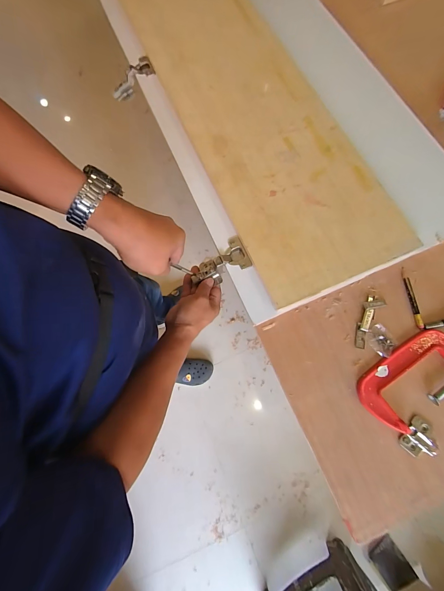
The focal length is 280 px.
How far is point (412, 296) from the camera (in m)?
0.462
